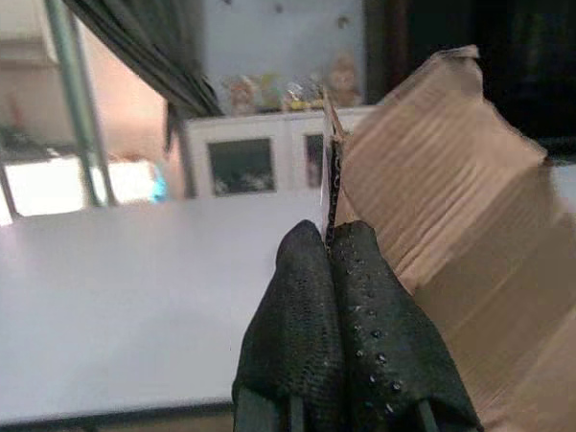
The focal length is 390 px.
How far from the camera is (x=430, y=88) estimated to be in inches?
5.61

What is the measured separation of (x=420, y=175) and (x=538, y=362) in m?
0.090

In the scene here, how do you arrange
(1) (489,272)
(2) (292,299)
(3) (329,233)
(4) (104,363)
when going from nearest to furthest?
(2) (292,299) → (3) (329,233) → (1) (489,272) → (4) (104,363)

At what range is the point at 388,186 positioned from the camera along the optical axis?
134 mm

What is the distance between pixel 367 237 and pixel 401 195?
4.9cm

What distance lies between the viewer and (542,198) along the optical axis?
0.144 m

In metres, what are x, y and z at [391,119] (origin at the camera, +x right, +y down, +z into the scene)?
(0.037, -0.035, 0.138)

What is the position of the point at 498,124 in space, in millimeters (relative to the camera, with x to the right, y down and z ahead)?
(79, -35, 144)

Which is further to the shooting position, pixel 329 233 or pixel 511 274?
pixel 511 274

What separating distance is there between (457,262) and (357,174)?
47 millimetres

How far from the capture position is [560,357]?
0.498 feet

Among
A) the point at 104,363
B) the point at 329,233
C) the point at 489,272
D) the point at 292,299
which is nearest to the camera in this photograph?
the point at 292,299

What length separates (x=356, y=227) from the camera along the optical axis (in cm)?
9.8

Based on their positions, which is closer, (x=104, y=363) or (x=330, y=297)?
(x=330, y=297)

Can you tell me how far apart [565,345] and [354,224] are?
11.8cm

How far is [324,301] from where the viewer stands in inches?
2.56

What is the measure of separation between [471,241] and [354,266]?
0.261ft

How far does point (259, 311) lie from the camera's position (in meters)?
0.070

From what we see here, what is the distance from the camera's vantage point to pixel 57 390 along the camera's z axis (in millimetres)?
332

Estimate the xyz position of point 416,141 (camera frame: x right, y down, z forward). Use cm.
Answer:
(4.6, -2.7, 13.9)

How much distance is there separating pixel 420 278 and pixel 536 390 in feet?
0.244

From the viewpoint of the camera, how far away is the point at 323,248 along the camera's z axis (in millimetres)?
82

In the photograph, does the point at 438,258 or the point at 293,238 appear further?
the point at 438,258
